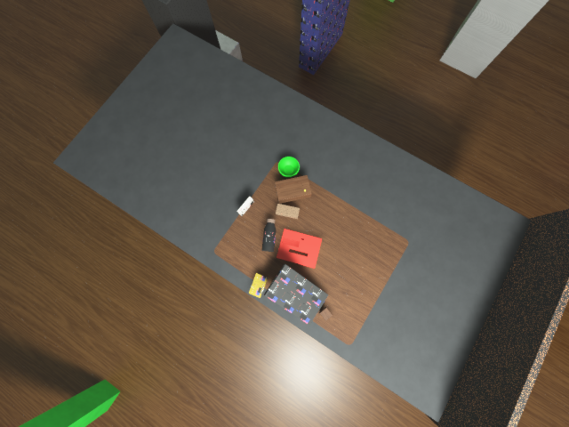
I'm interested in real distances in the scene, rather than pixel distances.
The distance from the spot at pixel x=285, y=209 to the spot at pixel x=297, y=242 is 130 millimeters.
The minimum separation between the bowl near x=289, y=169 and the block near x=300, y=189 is 12 millimeters.
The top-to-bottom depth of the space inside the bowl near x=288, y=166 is 30 millimeters.
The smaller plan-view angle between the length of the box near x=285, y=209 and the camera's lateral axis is 13 degrees.
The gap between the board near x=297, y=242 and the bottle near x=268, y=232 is 15 millimeters.
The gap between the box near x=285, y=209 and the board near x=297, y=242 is 48 millimeters.
